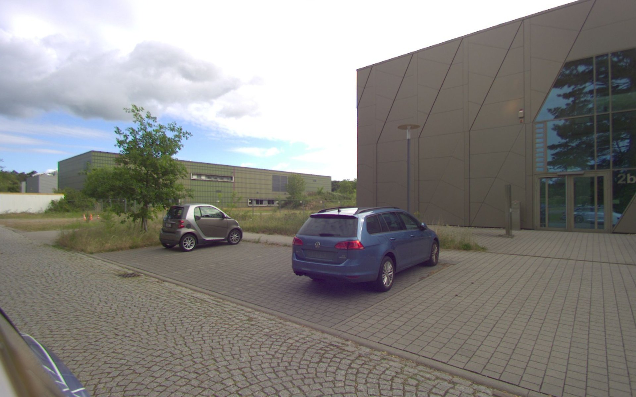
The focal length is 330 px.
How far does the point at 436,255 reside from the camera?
8088 mm

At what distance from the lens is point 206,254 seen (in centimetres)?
1069

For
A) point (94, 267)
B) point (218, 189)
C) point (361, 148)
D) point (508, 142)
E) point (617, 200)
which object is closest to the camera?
point (94, 267)

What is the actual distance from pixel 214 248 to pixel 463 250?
27.2 feet

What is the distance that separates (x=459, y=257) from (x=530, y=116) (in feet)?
33.7

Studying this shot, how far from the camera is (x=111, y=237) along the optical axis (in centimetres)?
1264

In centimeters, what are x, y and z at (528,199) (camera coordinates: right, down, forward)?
(1004, 8, 1543)

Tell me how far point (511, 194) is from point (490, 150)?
2.36 metres

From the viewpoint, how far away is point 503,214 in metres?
16.1

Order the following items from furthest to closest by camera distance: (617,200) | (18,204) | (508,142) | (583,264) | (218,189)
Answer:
(218,189) > (18,204) > (508,142) > (617,200) > (583,264)

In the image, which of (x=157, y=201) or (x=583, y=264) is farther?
(x=157, y=201)

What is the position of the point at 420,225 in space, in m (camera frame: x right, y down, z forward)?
(2.46, 0.62, 7.53)

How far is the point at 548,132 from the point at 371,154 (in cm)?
922

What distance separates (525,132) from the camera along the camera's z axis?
15553mm

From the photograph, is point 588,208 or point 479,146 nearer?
point 588,208

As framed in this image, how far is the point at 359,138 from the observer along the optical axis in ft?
71.1

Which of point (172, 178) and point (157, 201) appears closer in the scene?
point (157, 201)

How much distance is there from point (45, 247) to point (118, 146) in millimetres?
4742

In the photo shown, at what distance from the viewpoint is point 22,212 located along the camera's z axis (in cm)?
3904

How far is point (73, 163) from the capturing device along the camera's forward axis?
6400 centimetres

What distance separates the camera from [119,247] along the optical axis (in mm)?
11564

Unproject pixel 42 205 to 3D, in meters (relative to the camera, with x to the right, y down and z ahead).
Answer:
(-33.14, 1.01, 40.49)

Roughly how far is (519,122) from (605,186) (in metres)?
4.34
